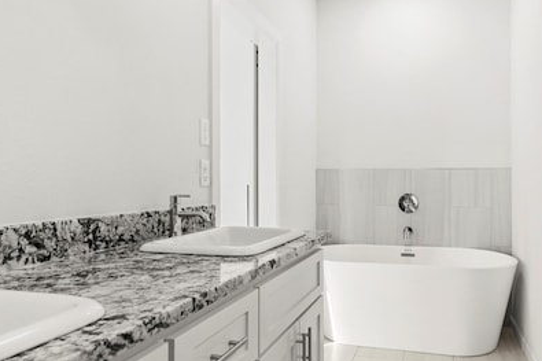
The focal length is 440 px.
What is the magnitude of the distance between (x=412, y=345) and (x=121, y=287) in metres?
2.27

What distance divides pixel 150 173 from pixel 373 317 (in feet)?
5.80

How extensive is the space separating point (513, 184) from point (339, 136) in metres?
1.38

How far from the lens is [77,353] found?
0.51 meters

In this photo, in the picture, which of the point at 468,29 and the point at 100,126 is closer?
the point at 100,126

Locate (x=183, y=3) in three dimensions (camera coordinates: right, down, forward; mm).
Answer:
(-333, -689, 1752)

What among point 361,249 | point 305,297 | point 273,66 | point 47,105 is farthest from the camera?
point 361,249

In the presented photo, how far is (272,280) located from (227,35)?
6.62 feet

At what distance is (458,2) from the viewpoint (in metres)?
3.26

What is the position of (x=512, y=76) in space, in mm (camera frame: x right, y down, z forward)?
(1785, -771, 3047)

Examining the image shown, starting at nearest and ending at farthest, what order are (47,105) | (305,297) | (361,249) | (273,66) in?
(47,105) < (305,297) < (273,66) < (361,249)

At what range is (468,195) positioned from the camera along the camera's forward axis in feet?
10.6

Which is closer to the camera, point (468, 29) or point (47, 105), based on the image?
point (47, 105)

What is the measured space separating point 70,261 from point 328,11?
313 cm

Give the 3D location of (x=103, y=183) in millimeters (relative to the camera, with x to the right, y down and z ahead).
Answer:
(-489, 8, 1369)

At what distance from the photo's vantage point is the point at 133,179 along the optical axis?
4.89 ft

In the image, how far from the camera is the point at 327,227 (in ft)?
11.9

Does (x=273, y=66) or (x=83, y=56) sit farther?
(x=273, y=66)

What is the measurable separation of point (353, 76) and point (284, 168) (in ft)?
3.86

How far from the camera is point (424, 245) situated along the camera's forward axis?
3320 millimetres

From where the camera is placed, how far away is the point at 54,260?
1134 mm

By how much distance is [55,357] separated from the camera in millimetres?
498

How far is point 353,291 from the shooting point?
8.87 feet
